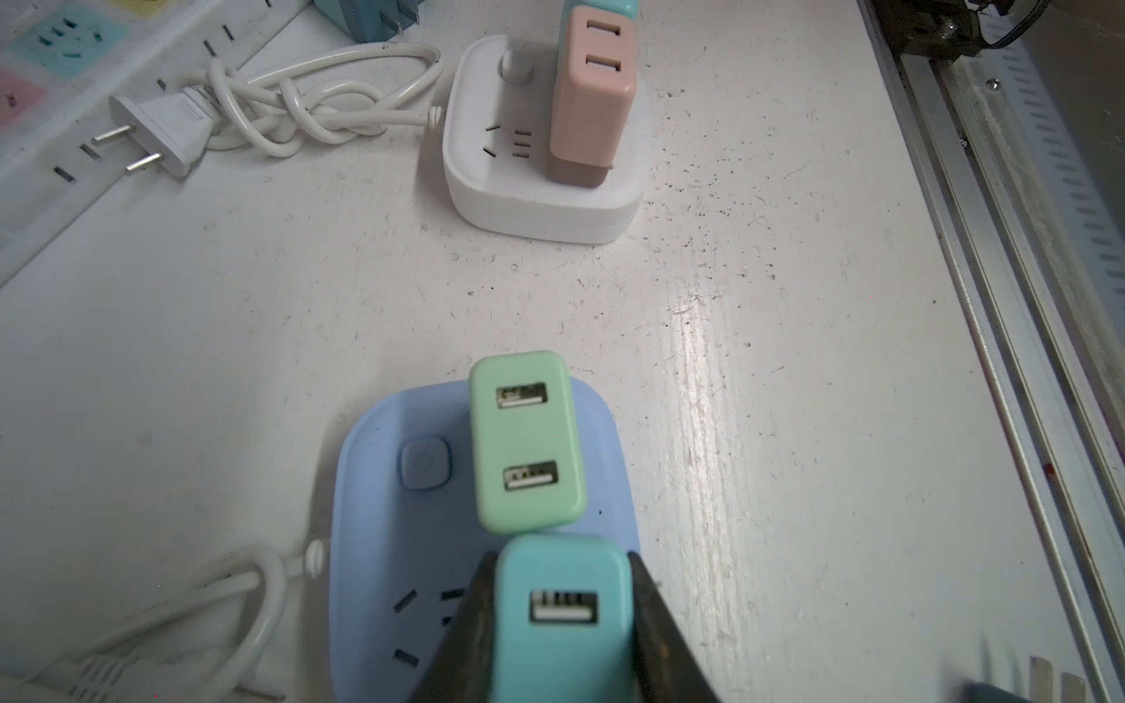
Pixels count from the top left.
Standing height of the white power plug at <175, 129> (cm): 2.8
